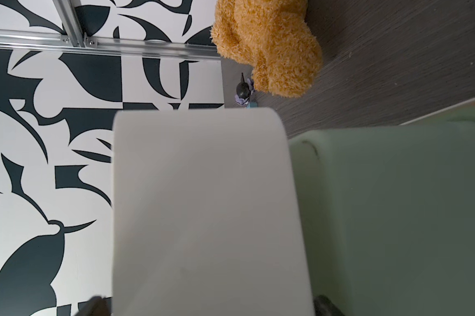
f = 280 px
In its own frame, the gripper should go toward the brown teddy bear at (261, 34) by 7 centimeters right and 5 centimeters up.
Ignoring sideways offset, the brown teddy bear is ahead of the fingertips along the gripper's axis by 38 centimeters.
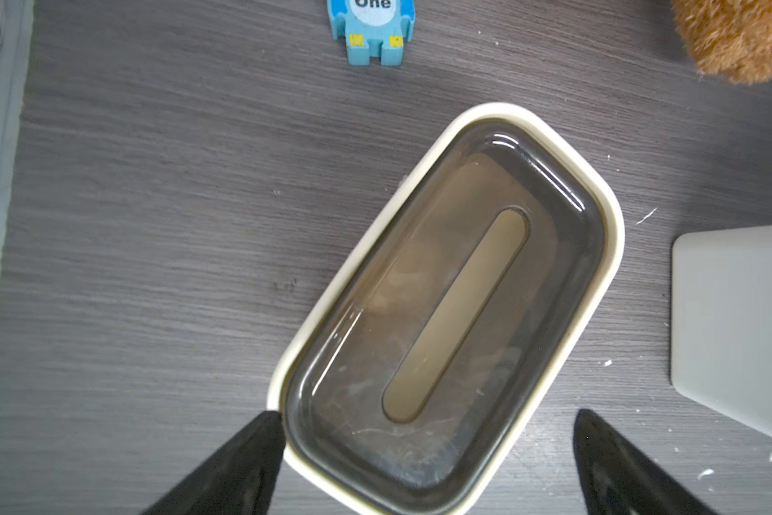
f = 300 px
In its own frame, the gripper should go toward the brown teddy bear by 20 centimeters right and 12 centimeters up.
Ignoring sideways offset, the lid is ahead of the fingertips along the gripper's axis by 10 centimeters.
